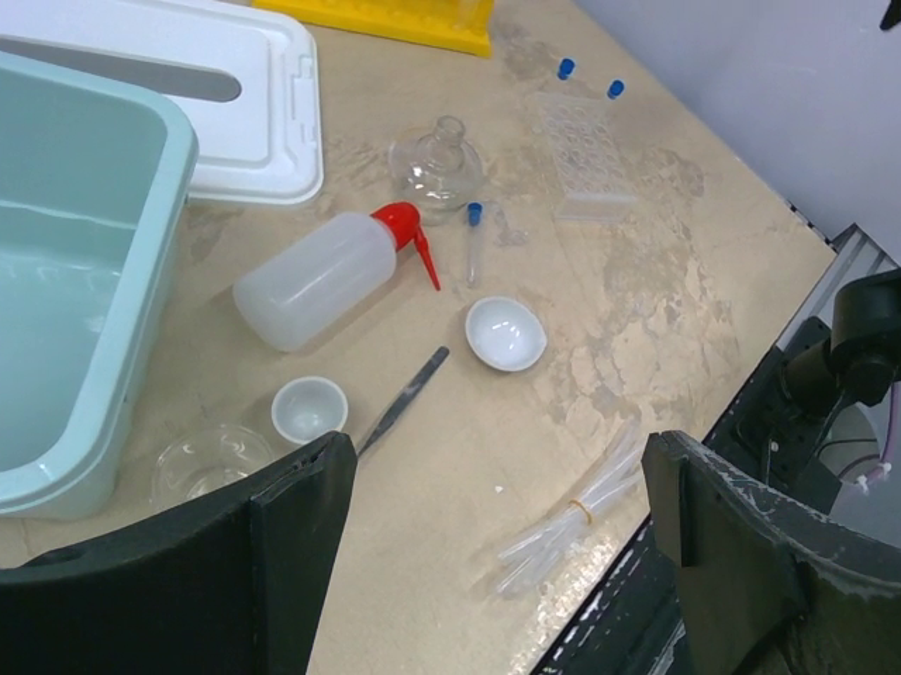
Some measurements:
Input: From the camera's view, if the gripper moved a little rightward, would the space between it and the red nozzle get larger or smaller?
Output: larger
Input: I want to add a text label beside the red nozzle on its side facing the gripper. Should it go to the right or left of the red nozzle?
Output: right
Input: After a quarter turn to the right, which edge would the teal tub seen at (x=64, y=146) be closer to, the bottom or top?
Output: top
